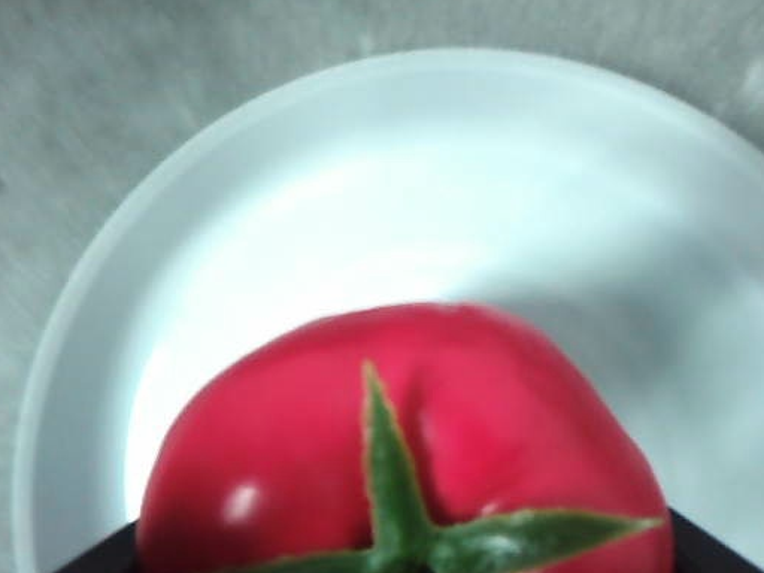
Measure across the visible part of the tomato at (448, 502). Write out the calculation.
Real size ≈ 7.4 cm
Endpoints: (143, 502), (664, 502)
Apparent size = 664 - 143 = 521 px
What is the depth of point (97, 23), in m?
0.17
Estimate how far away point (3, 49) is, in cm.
17.8
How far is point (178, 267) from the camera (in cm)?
16.1
